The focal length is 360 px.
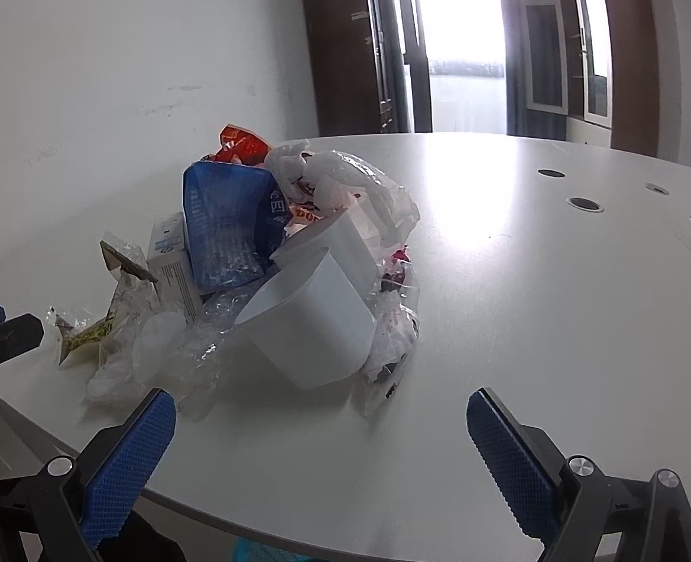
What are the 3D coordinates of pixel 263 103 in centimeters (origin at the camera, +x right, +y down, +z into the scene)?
(-39.9, -89.7, 164.1)

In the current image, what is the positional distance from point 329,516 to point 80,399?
0.683 feet

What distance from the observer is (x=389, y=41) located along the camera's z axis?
2580mm

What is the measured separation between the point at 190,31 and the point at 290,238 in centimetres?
128.3

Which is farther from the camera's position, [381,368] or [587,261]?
[587,261]

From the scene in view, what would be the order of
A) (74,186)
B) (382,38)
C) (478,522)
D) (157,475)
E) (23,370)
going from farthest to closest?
(382,38) → (74,186) → (23,370) → (157,475) → (478,522)

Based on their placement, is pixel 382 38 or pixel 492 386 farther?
pixel 382 38

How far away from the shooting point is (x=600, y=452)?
14.9 centimetres

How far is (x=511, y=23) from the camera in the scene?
2.313m

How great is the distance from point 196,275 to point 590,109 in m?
2.817

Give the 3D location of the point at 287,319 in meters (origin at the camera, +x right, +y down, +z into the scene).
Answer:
(-0.029, 0.020, 0.183)

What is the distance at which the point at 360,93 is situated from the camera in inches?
87.74

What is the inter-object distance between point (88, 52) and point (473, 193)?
1014mm

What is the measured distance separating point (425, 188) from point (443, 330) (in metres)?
0.364

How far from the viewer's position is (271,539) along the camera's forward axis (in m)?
0.137

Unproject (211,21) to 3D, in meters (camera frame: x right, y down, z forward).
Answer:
(-0.523, -1.072, 1.131)

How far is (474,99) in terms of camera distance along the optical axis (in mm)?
3012

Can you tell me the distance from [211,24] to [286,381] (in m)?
1.524

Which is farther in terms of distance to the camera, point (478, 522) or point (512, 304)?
point (512, 304)

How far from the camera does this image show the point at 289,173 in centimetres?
26.5

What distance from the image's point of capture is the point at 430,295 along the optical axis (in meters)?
0.300

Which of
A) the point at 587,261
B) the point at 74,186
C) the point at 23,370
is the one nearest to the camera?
the point at 23,370

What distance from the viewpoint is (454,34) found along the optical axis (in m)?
2.711
